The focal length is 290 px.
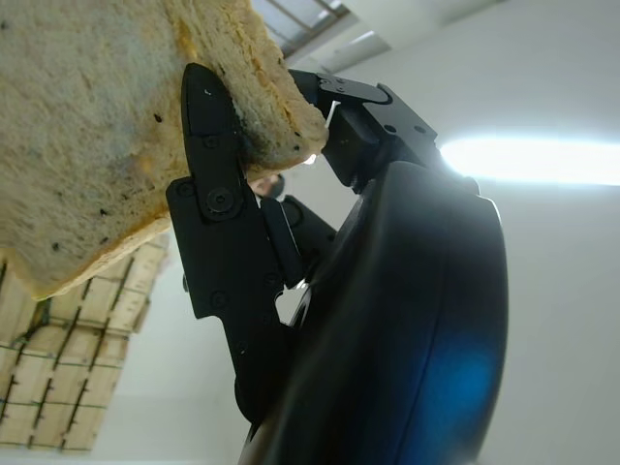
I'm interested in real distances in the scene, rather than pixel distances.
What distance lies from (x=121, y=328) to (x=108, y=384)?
2.019ft

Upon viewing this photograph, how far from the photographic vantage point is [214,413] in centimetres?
367.3

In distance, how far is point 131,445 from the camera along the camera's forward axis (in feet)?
10.286

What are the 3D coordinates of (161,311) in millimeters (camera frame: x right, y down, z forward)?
(-1662, 1011, 3499)

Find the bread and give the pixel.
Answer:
[108, 125]

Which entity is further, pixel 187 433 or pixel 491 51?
pixel 187 433

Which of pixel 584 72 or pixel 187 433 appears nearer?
pixel 584 72

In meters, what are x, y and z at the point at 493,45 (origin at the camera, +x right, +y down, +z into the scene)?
(1.199, -1.127, 1.770)

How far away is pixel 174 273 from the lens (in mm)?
3523

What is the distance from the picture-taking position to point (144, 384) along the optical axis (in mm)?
3468

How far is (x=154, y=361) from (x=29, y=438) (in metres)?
1.406

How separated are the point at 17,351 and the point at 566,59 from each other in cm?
491.4

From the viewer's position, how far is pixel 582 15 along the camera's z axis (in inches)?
53.95

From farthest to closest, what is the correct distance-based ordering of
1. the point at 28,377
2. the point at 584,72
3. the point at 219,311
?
the point at 28,377 → the point at 584,72 → the point at 219,311

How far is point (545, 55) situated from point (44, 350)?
478.9 cm

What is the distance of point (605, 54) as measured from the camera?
123.0cm

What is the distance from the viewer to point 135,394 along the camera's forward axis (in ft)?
11.296

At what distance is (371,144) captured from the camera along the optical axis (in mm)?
94
